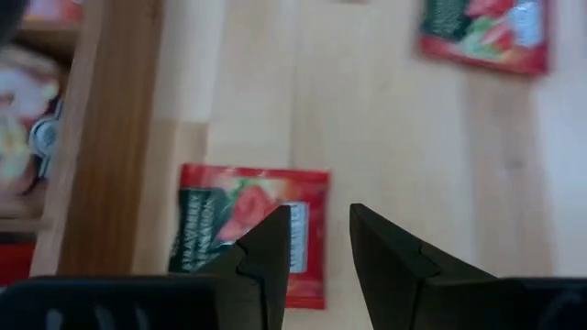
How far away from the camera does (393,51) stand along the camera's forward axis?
0.162m

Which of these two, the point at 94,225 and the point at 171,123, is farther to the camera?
the point at 171,123

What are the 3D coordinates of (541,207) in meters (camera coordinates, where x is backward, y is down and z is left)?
(-0.145, 0.020, -0.121)

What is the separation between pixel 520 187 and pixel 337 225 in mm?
94

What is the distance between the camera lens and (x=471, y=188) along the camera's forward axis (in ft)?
0.480

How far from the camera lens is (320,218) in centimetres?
13.9

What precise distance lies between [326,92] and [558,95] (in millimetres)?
124

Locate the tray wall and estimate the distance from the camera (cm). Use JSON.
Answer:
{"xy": [120, 137], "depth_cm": 12.9}

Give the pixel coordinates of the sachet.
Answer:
[248, 225]

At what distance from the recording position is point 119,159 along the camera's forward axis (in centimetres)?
12.9

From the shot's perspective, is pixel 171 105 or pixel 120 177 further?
pixel 171 105

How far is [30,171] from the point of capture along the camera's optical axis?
0.357ft

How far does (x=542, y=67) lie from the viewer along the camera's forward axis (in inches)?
6.23

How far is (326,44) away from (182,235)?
0.124 metres

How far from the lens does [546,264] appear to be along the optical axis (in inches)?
5.47

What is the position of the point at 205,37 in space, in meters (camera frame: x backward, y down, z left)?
(-0.164, -0.072, 0.049)

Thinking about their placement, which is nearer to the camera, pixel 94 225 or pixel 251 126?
pixel 94 225

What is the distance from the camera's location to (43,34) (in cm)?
11.8

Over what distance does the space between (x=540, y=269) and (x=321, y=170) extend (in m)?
0.113
